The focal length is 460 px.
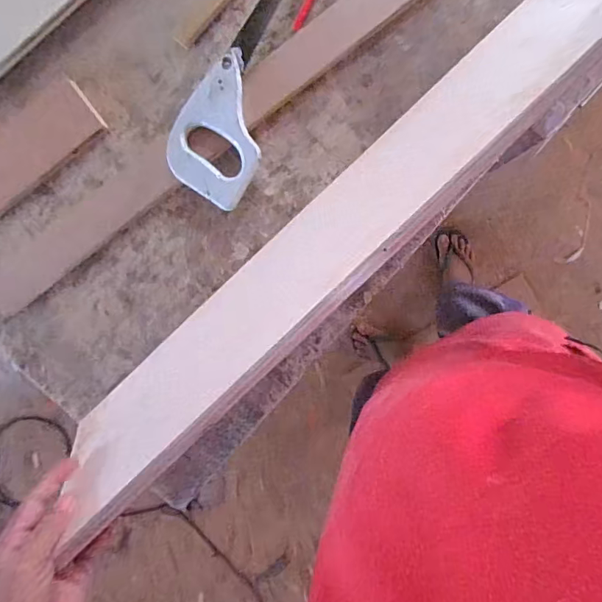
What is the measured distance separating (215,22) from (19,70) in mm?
244

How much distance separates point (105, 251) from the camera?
1.987 feet

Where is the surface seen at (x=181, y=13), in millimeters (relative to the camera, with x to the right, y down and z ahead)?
(-141, -345, 543)

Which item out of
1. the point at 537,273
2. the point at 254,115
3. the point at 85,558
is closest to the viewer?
the point at 85,558

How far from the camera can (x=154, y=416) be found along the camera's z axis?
500 mm

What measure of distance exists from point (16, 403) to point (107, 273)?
1.280 meters

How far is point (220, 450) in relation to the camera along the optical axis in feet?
1.998

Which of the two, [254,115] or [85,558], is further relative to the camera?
[254,115]

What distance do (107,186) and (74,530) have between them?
0.366 m

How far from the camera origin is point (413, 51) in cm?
51.6

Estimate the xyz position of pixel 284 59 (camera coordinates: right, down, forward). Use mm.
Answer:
(-19, -296, 545)

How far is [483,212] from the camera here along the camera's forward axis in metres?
1.287

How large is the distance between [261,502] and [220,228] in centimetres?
34.7

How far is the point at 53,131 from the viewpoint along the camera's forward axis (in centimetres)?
58.7

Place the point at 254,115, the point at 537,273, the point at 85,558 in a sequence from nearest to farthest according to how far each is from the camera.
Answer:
the point at 85,558
the point at 254,115
the point at 537,273

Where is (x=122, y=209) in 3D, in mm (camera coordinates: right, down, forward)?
(-214, -116, 590)

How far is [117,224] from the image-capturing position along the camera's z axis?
596 mm

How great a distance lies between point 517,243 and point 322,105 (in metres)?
0.979

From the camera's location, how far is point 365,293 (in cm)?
55.6

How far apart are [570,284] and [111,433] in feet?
4.200

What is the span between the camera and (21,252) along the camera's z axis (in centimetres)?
62.0

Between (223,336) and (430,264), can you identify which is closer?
(223,336)

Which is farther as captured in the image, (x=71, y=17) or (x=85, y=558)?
(x=71, y=17)
